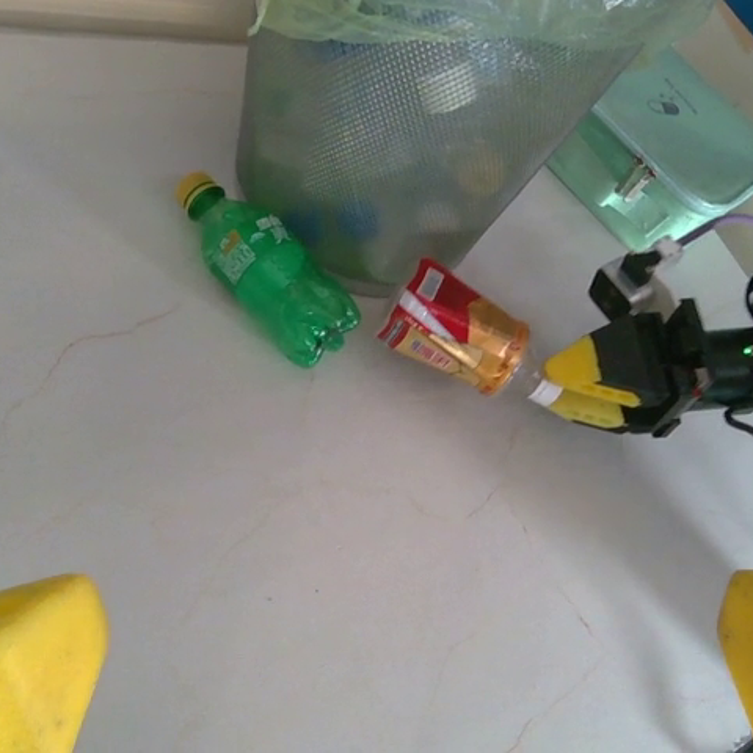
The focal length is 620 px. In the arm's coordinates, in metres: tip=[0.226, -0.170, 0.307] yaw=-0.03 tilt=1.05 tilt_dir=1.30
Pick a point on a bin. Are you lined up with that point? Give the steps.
Bin: at (402, 141)
Going straight down, the gripper lands at: (207, 713)
Error right in the picture ≈ 0.048 m
Error up in the picture ≈ 0.286 m
Picture right, in the arm's axes = (cos(yaw), sin(yaw)) = (cos(-0.03), sin(-0.03)) = (1.000, -0.030)
Picture up, in the arm's axes = (-sin(yaw), cos(yaw)) = (0.030, 1.000)
Move = error right * picture right + error up * picture up = 0.048 * (1.000, -0.030) + 0.286 * (0.030, 1.000) = (0.057, 0.285) m
New position = tip + move = (0.226, -0.170) + (0.057, 0.285) = (0.283, 0.115) m
Length of the move = sqrt(0.057^2 + 0.285^2) = 0.291 m
Lined up (within 0.02 m)? 0.291 >= 0.02, so no
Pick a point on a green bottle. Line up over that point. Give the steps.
Green bottle: at (262, 275)
Going straight down, the gripper lands at: (207, 713)
Error right in the picture ≈ -0.010 m, after correcting for the viewing angle (in raw pixels, the point is right of the landing spot)
Error up in the picture ≈ 0.255 m
Picture right, in the arm's axes = (cos(yaw), sin(yaw)) = (cos(-0.03), sin(-0.03)) = (1.000, -0.030)
Picture up, in the arm's axes = (-sin(yaw), cos(yaw)) = (0.030, 1.000)
Move = error right * picture right + error up * picture up = -0.010 * (1.000, -0.030) + 0.255 * (0.030, 1.000) = (-0.002, 0.255) m
New position = tip + move = (0.226, -0.170) + (-0.002, 0.255) = (0.224, 0.085) m
Length of the move = sqrt((-0.002)^2 + 0.255^2) = 0.255 m
Lined up before moving (within 0.02 m)? 0.255 >= 0.02, so no
